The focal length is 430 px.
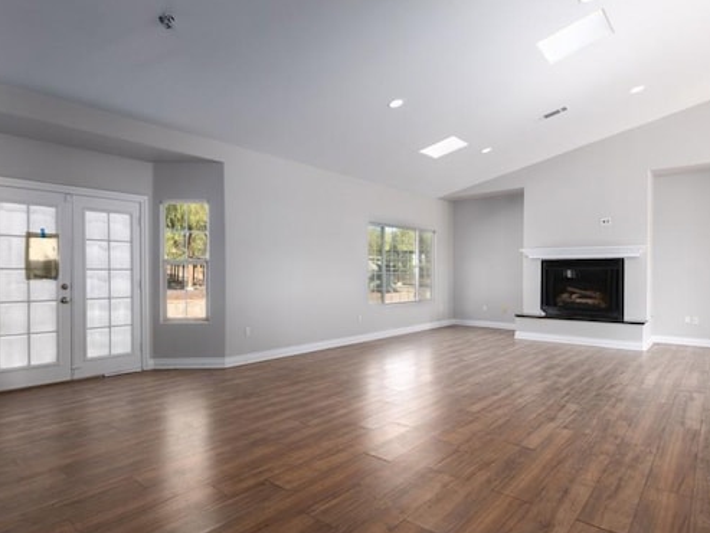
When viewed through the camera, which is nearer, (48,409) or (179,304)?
(48,409)

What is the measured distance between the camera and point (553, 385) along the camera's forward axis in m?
4.75

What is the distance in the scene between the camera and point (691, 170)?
7285 millimetres

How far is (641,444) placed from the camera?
10.4 feet

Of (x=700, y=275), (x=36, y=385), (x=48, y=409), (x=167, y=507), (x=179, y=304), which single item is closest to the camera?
(x=167, y=507)

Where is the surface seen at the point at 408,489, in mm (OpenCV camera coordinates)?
(287, 1232, 2388)

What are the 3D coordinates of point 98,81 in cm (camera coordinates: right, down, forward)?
(-225, -162, 361)

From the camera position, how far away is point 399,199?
27.5 feet

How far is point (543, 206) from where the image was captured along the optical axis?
807 centimetres

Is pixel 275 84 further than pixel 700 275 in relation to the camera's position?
No

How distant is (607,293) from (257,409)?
6309 millimetres

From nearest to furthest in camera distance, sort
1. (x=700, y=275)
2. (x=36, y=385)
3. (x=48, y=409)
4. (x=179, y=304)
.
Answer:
(x=48, y=409)
(x=36, y=385)
(x=179, y=304)
(x=700, y=275)

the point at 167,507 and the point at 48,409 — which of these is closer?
the point at 167,507

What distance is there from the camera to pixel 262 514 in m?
2.08

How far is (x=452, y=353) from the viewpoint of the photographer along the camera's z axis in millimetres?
6412

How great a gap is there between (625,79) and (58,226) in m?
6.87

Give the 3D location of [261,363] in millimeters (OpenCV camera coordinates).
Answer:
(-1239, 1276, 5521)

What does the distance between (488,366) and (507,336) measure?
2886 millimetres

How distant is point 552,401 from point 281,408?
251cm

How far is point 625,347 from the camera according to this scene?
698 centimetres

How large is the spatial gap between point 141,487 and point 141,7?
3.13 m

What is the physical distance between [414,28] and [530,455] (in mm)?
3413

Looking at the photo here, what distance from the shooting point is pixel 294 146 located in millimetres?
5672
